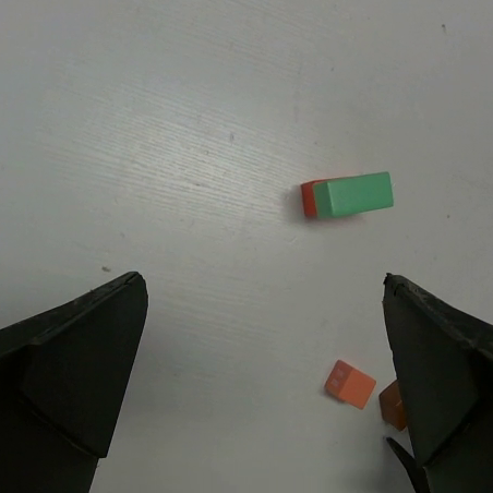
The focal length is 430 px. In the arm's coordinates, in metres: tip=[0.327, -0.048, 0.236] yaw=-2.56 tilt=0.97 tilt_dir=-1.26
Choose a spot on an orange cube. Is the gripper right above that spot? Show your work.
Orange cube: at (348, 384)
Going straight down, the gripper lands at: (179, 262)
Offset right in the image ~ 0.145 m
Offset up in the image ~ -0.109 m
Image right, in the arm's axes = (cos(yaw), sin(yaw)) = (cos(-2.56), sin(-2.56)) = (-0.836, -0.549)
Image up, in the arm's axes = (-sin(yaw), cos(yaw)) = (0.549, -0.836)
Move = offset right * image right + offset up * image up = 0.145 * (-0.836, -0.549) + (-0.109) * (0.549, -0.836) = (-0.181, 0.012) m
New position = tip + move = (0.327, -0.048) + (-0.181, 0.012) = (0.146, -0.036) m
Length of the move = sqrt((-0.181)**2 + 0.012**2) = 0.181 m
Lined up (within 0.02 m)? 0.181 >= 0.02, so no
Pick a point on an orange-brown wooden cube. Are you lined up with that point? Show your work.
Orange-brown wooden cube: at (389, 397)
Going straight down, the gripper lands at: (179, 262)
Offset right in the image ~ 0.200 m
Offset up in the image ~ -0.133 m
Image right, in the arm's axes = (cos(yaw), sin(yaw)) = (cos(-2.56), sin(-2.56)) = (-0.836, -0.549)
Image up, in the arm's axes = (-sin(yaw), cos(yaw)) = (0.549, -0.836)
Move = offset right * image right + offset up * image up = 0.200 * (-0.836, -0.549) + (-0.133) * (0.549, -0.836) = (-0.240, 0.001) m
New position = tip + move = (0.327, -0.048) + (-0.240, 0.001) = (0.087, -0.047) m
Length of the move = sqrt((-0.240)**2 + 0.001**2) = 0.240 m
Lined up (within 0.02 m)? 0.240 >= 0.02, so no
